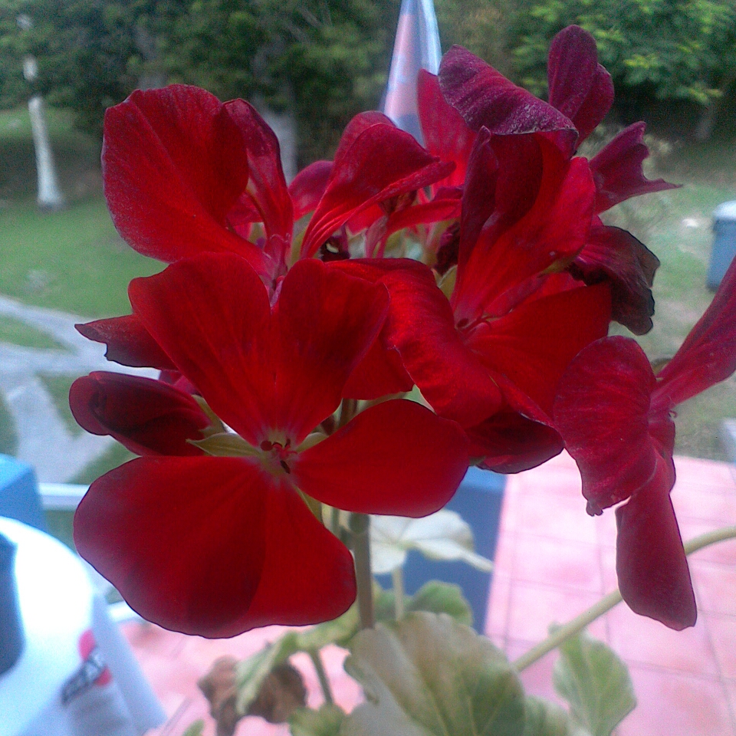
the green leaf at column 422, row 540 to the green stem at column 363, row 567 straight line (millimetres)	73
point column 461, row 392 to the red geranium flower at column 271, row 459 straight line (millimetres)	25
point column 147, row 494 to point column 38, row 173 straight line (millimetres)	173
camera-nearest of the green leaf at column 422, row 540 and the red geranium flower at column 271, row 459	red geranium flower
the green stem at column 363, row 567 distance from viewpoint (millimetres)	151
